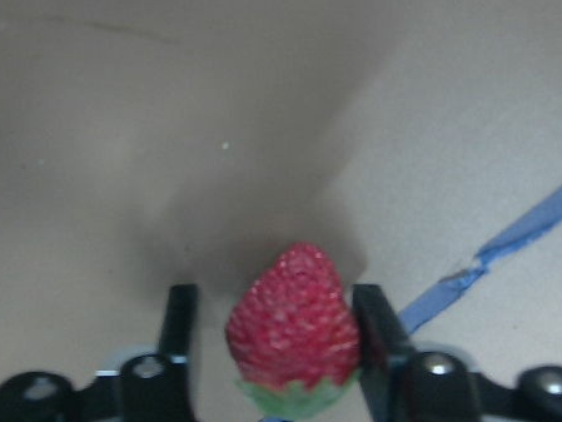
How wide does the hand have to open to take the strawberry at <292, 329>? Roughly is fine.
Around 3 cm across.

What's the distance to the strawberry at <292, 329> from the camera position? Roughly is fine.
I'd say 13 cm.

